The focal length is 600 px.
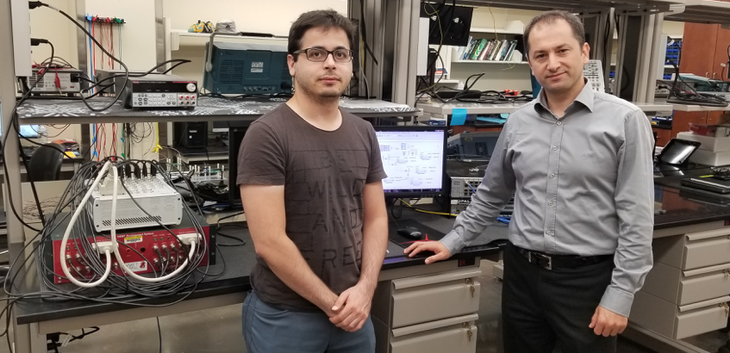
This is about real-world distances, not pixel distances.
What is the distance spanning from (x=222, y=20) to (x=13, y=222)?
411 centimetres

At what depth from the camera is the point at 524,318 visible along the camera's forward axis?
1.90m

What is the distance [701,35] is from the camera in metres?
5.63

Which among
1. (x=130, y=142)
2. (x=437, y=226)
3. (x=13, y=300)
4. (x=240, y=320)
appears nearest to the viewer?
(x=13, y=300)

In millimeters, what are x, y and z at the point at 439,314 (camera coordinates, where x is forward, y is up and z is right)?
(2081, -476, 255)

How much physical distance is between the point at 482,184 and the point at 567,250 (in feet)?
1.30

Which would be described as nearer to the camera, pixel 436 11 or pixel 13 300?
pixel 13 300

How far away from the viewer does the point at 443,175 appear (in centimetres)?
246

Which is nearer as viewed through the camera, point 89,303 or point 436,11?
point 89,303

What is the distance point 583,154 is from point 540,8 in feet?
5.46

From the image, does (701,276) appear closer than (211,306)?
No

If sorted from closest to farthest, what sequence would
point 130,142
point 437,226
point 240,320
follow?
point 437,226
point 240,320
point 130,142

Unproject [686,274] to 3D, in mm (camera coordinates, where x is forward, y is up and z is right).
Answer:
(2562, -414, 1360)

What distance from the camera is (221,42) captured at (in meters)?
2.35

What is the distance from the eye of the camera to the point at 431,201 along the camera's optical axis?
9.28 ft

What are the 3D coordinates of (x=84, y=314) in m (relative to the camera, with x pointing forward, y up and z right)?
(1.53, -0.35, -0.71)

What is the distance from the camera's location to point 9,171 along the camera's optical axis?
5.87 ft

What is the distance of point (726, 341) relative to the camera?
10.2 ft

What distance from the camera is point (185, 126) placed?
4487 millimetres

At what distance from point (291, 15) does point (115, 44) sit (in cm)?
176

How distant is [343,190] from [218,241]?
751 millimetres

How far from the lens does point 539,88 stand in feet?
9.51

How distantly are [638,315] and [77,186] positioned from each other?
7.90 ft
